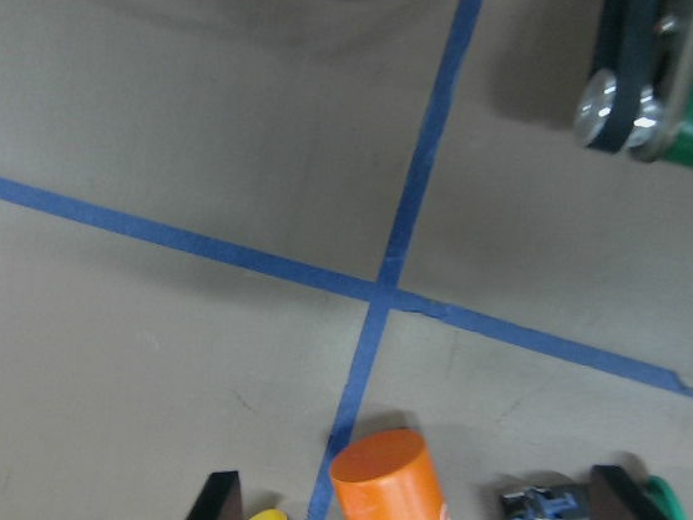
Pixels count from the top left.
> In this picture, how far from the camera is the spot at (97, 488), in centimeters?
27.7
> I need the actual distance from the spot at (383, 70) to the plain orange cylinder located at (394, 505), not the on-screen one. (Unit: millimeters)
185
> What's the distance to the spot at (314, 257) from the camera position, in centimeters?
25.9
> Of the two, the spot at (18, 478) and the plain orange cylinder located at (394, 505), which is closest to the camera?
plain orange cylinder located at (394, 505)
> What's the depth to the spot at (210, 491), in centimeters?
13.4
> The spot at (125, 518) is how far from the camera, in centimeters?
27.9
